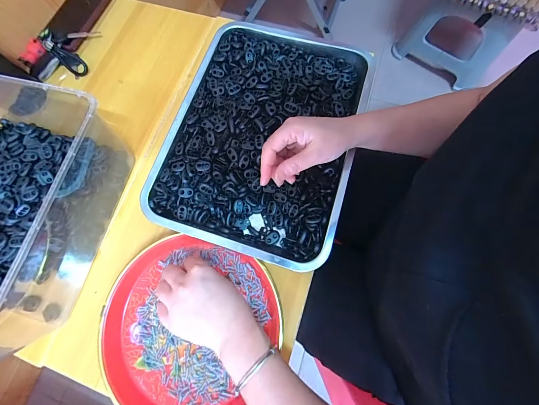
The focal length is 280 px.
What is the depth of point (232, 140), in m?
0.382
